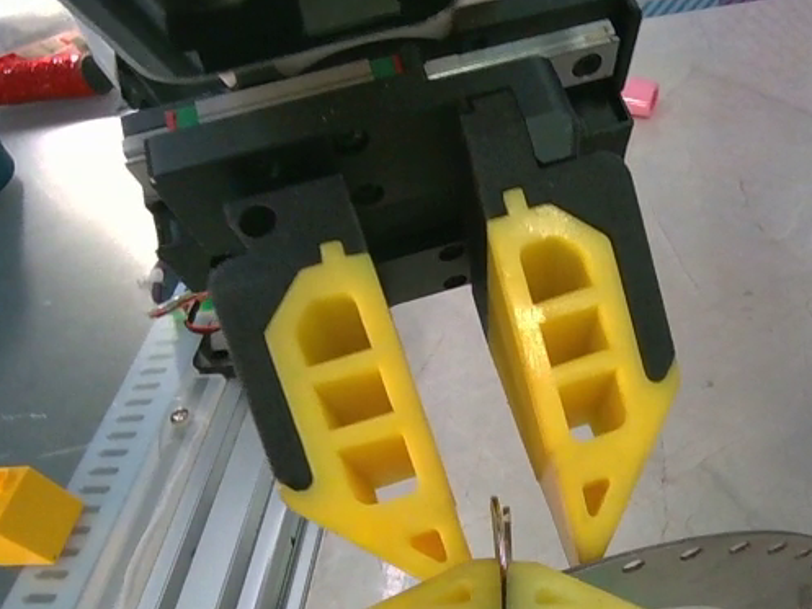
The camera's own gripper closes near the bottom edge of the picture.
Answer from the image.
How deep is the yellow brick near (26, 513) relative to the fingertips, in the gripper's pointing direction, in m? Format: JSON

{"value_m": 0.157}

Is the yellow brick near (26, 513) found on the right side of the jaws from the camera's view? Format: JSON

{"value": false}

